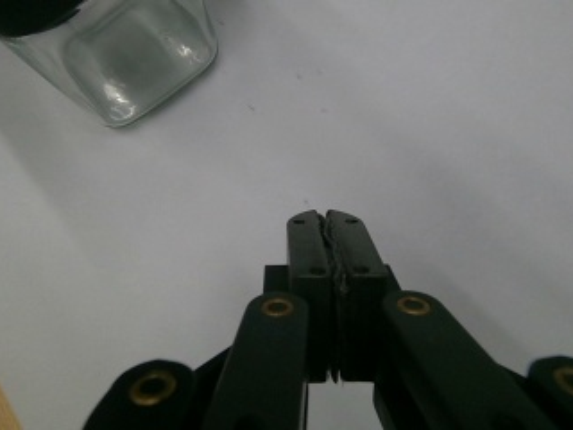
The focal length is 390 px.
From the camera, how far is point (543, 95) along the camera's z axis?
17.0 cm

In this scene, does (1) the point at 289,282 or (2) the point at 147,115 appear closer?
(1) the point at 289,282

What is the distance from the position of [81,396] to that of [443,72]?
21.0 centimetres

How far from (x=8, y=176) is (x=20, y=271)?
0.05m

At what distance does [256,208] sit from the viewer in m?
0.17

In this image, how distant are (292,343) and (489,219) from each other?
0.13 meters

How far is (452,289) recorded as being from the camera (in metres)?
0.15

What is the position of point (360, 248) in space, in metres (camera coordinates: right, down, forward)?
(0.016, 0.007, 0.086)

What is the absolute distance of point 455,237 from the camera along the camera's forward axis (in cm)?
15.8

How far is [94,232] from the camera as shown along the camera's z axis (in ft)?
0.58

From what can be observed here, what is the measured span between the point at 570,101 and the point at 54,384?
0.25 metres

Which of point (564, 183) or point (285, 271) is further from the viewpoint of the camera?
point (564, 183)

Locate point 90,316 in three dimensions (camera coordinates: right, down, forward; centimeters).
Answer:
(-8.4, 4.3, 16.6)

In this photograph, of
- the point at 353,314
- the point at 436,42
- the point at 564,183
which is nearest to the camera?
the point at 353,314

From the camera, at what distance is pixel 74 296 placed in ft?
0.55

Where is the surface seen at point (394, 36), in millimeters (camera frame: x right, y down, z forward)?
(52, -86, 186)

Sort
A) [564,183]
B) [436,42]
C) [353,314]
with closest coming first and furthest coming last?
[353,314] < [564,183] < [436,42]

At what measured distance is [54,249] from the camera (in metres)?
0.18

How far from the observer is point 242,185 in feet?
0.57

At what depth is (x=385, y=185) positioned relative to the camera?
0.17 metres

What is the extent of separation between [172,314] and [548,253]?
0.15m

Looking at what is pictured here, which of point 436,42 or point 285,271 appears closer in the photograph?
point 285,271

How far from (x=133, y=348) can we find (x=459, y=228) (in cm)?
14.3
